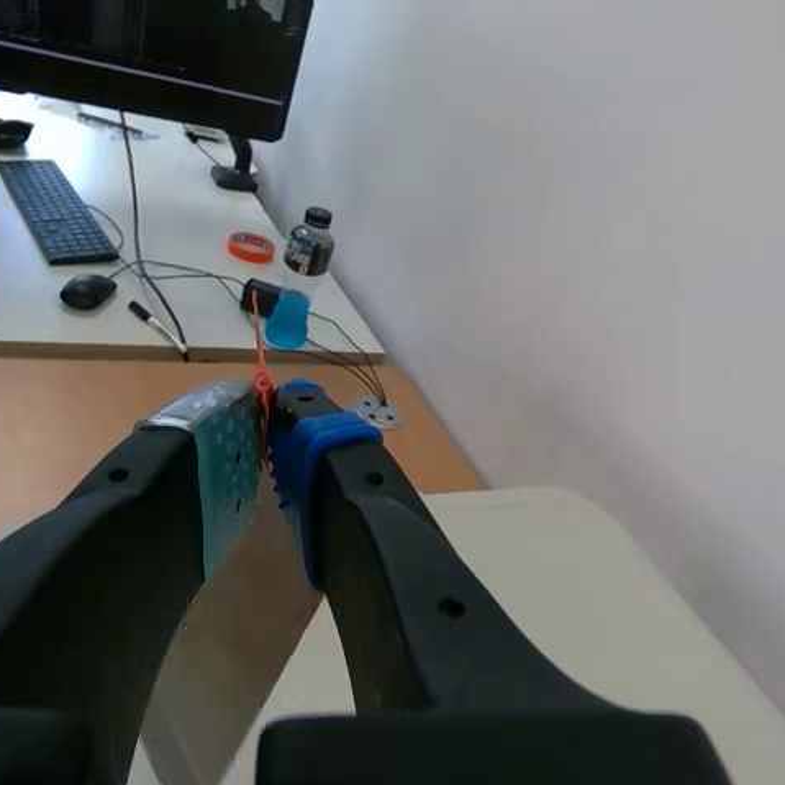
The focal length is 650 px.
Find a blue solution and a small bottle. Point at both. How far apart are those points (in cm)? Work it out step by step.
Blue solution: at (287, 326), depth ≈ 100.9 cm
Small bottle: at (308, 254), depth ≈ 92.6 cm
Difference across the image ≈ 10.2 cm
Depth difference = 100.9 − 92.6 = 8.3 cm
Straight-line distance = √(difference across the image² + depth difference²) = √(10.2² + 8.3²) = 13.2 cm
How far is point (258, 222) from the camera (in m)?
1.38
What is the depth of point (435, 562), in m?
0.07
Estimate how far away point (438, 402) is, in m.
1.00
